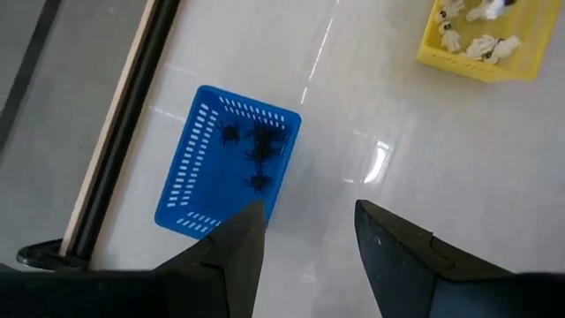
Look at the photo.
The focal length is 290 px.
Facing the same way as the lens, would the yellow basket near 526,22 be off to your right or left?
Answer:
right
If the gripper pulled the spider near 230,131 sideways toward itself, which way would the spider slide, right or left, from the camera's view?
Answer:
right
